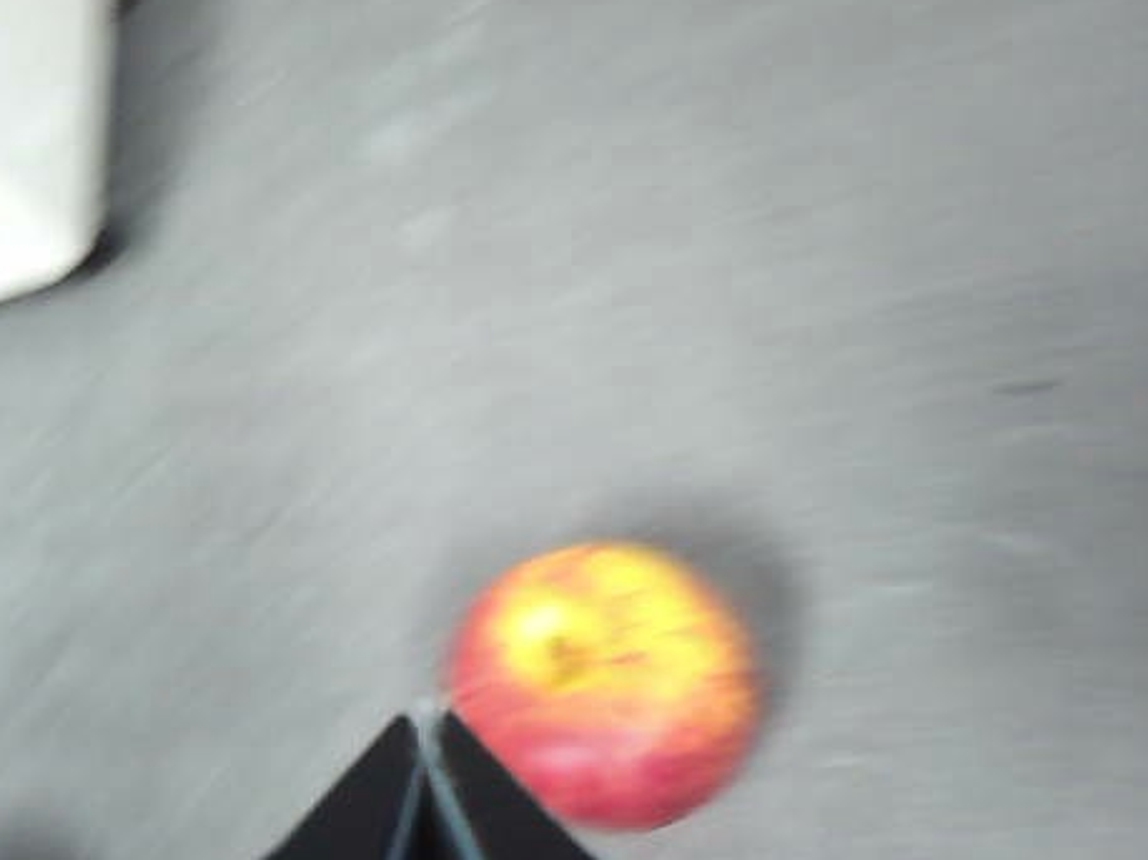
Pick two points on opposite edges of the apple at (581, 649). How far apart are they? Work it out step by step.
Actual span ~ 7.6 cm
Opposite edges: (507, 575), (718, 786)
Apparent span = sqrt((718 - 507)**2 + (786 - 575)**2) = 298 px
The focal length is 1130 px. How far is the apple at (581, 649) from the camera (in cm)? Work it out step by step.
Depth = focal length * actual span / apparent span = 1130 * 7.6 / 298 = 28.8 cm
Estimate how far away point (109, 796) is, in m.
0.393
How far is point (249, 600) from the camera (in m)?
0.396
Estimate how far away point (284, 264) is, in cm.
44.2
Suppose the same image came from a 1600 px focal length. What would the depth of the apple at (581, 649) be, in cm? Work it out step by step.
Depth = focal length * actual span / apparent span = 1600 * 7.6 / 298 = 40.8 cm
